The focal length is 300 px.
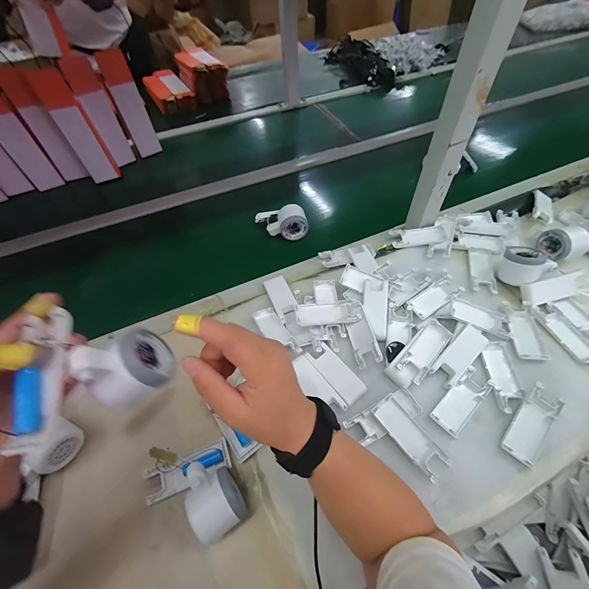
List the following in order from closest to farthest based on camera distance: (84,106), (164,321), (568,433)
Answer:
(568,433) < (164,321) < (84,106)

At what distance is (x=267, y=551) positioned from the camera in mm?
340

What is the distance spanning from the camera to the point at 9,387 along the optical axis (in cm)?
21.7

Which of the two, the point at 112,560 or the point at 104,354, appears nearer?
the point at 104,354

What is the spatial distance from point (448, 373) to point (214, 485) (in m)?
0.344

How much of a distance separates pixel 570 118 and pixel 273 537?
168.1cm

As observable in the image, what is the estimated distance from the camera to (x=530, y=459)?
14.37 inches

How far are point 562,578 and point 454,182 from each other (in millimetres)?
744

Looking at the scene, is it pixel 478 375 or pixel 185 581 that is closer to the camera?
pixel 185 581

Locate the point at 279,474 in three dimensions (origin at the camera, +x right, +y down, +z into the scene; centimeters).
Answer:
(-2.0, 23.2, 38.2)

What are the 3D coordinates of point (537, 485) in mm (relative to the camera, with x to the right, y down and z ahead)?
(290, 228, 355)

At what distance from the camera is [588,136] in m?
1.323

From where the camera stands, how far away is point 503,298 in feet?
1.660

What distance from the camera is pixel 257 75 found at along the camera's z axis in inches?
42.72

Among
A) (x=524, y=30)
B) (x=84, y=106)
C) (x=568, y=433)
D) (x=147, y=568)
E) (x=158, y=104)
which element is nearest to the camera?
(x=147, y=568)

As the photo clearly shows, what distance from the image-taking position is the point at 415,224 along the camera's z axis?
1.962 ft

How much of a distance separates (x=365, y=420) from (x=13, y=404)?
1.214 feet

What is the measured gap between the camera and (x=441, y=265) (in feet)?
1.799

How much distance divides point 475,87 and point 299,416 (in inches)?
18.79

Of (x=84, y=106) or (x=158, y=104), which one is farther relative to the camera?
(x=158, y=104)

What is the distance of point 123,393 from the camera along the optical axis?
0.842ft

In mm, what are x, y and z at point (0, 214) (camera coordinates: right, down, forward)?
(-703, -192, 710)

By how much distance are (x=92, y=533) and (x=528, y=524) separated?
0.548m
